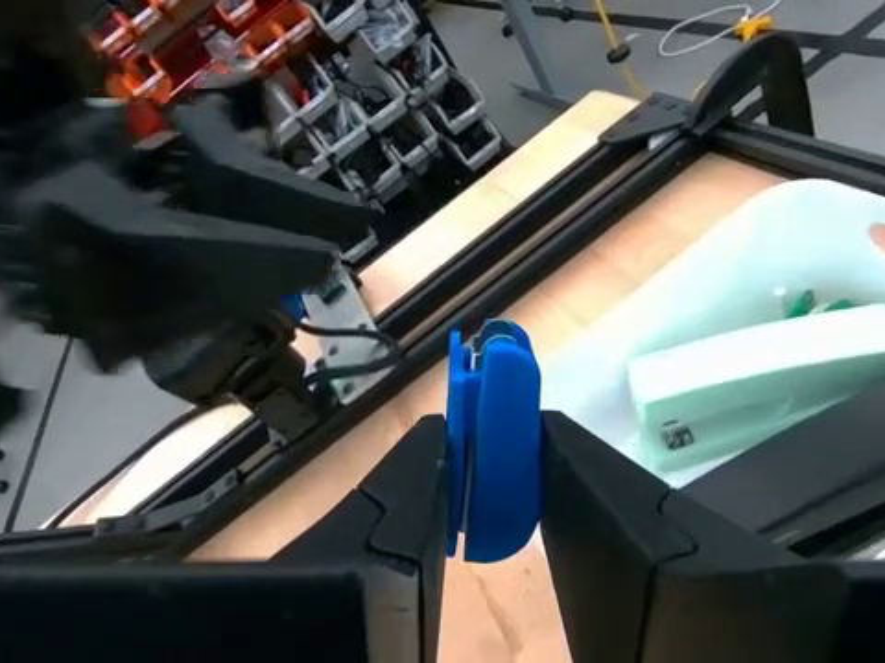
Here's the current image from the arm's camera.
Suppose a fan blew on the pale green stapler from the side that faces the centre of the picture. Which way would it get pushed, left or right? right
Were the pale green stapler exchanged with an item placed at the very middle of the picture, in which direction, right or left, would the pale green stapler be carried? left
